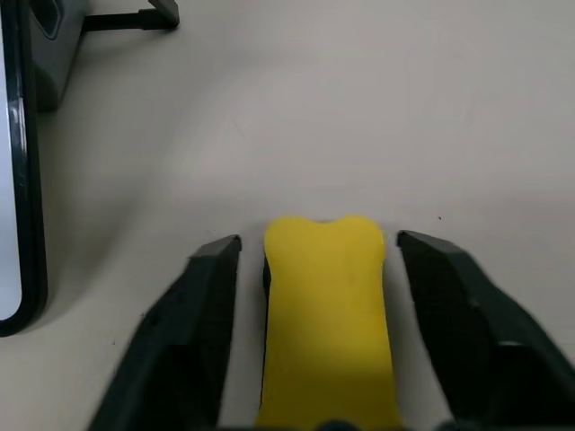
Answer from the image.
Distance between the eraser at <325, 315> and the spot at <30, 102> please Roughly 9.4 cm
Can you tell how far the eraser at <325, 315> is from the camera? Roughly 8.7 cm
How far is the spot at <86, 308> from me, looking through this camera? Roughly 10.3 cm
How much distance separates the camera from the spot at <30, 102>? Roughly 9.1 cm
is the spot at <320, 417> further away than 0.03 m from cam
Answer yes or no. Yes
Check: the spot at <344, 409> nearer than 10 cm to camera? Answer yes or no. Yes
